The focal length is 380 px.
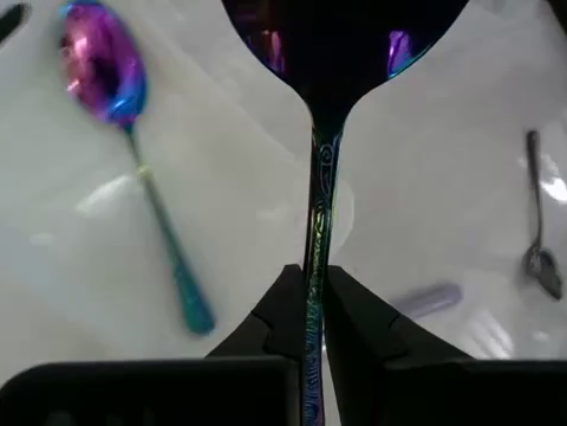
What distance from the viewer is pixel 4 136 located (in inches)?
8.12

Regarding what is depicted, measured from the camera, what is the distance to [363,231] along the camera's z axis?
0.963 feet

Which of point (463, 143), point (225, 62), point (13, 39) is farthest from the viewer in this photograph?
point (463, 143)

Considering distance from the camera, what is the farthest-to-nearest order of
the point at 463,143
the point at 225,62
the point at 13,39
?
the point at 463,143 → the point at 225,62 → the point at 13,39

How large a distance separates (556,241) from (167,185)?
0.370 metres

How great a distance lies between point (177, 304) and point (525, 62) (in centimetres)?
36.9

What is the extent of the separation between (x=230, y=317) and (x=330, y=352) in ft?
0.594

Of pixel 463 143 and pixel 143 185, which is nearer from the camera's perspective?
pixel 143 185

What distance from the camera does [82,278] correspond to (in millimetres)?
225

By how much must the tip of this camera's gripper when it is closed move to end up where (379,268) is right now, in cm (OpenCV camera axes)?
(6.6, 2.3, 19.0)

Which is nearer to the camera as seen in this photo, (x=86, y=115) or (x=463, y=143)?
(x=86, y=115)

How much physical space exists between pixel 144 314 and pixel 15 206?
0.097 meters

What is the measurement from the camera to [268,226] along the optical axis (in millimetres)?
268

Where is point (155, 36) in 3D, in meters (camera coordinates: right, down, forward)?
(-0.080, -0.111, 0.238)

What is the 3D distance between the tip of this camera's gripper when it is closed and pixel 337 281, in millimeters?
18

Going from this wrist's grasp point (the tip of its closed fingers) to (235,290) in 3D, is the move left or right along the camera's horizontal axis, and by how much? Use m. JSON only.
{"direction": "left", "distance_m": 0.041}

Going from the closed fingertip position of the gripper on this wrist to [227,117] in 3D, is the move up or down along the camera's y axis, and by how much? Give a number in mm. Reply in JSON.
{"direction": "up", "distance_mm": 83}

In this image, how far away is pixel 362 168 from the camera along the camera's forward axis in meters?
0.292

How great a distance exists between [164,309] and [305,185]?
12.8cm

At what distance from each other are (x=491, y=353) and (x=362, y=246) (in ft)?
0.565

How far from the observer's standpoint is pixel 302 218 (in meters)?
0.278

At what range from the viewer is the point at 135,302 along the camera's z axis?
23.7 cm

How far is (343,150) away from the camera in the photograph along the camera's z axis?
0.286 meters

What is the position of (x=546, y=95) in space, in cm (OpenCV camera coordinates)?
(25.1, -11.2, 36.6)

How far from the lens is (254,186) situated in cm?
26.3

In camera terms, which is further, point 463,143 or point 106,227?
point 463,143

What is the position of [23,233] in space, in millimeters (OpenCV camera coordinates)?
(-148, 12, 213)
